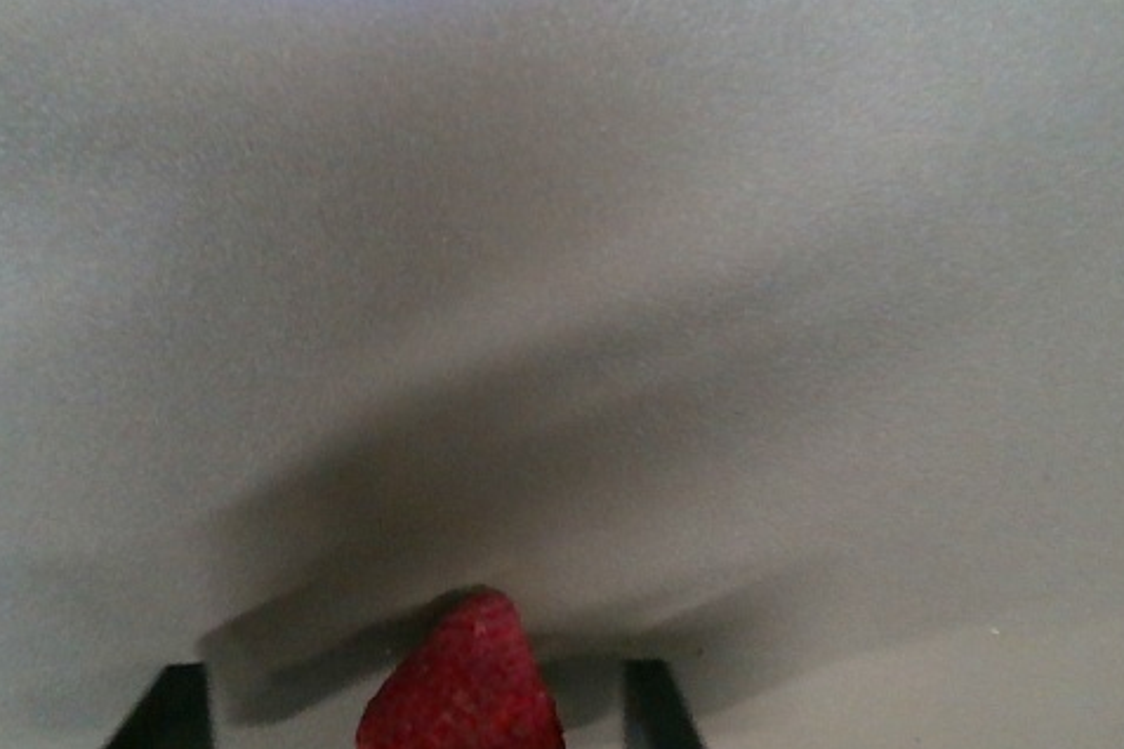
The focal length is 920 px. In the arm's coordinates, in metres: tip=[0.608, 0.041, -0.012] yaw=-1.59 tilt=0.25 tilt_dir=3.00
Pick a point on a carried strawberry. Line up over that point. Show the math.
Carried strawberry: pixel (458, 736)
Where the gripper would land: (416, 693)
Error right in the image ~ 0.009 m
Error up in the image ~ 0.013 m, ignoring height (the point only appears below the landing spot because of the viewpoint)
Image right, in the arm's axes = (cos(yaw), sin(yaw)) = (cos(-1.59), sin(-1.59)) = (-0.019, -1.000)
Image up, in the arm's axes = (-sin(yaw), cos(yaw)) = (1.000, -0.019)
Move = error right * image right + error up * image up = 0.009 * (-0.019, -1.000) + 0.013 * (1.000, -0.019) = (0.013, -0.009) m
New position = tip + move = (0.608, 0.041) + (0.013, -0.009) = (0.621, 0.032) m
Length of the move = sqrt(0.013**2 + (-0.009)**2) = 0.016 m
Lined up to begin with (within 0.02 m)? 0.016 < 0.02, so yes
